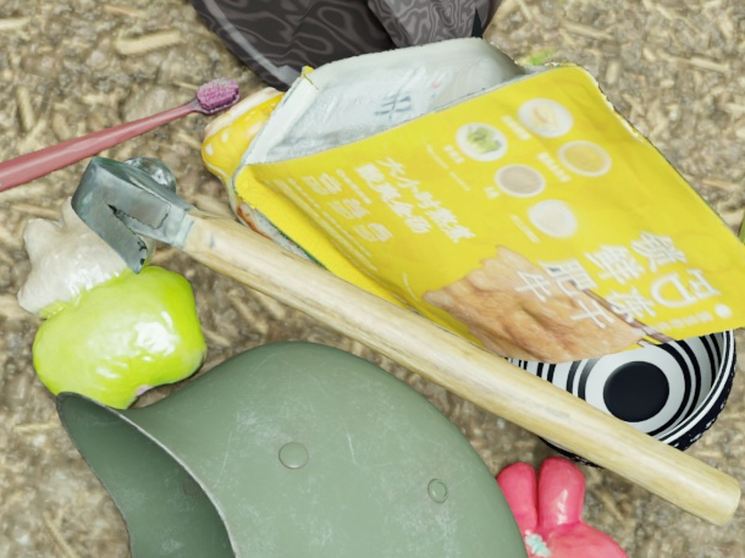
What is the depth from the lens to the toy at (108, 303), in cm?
59.7
